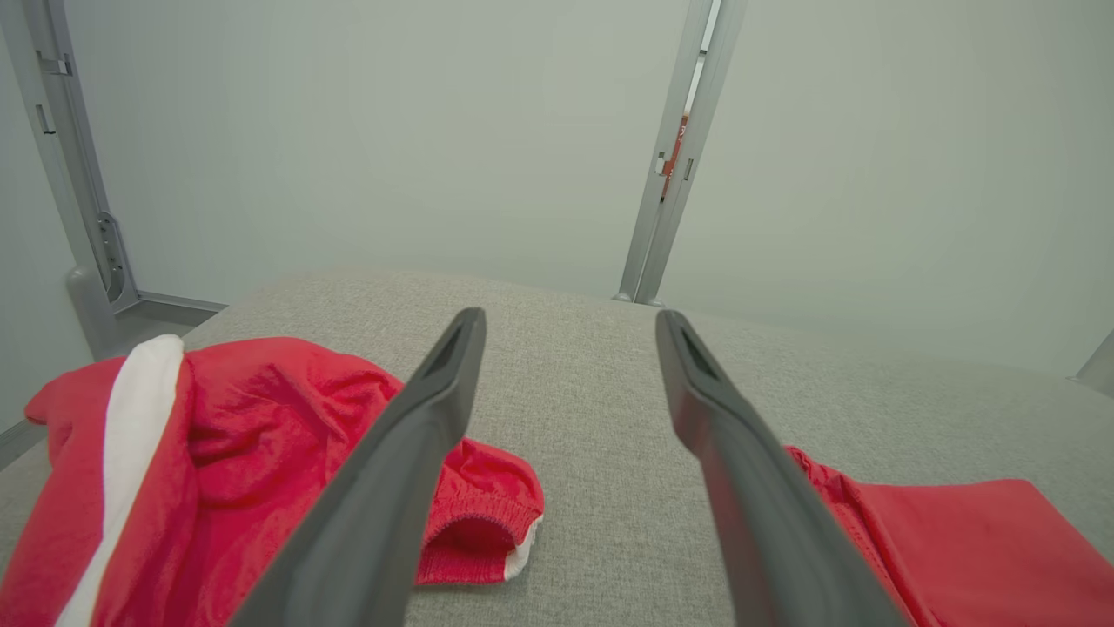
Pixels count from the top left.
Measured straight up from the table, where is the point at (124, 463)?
Around 0.024 meters.
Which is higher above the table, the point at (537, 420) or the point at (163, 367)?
The point at (163, 367).
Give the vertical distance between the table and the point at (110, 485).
Around 0.020 meters.
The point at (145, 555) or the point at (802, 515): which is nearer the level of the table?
The point at (145, 555).
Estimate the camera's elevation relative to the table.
Around 0.203 meters.
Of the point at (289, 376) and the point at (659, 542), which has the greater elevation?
The point at (289, 376).
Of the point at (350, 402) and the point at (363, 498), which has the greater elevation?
The point at (363, 498).
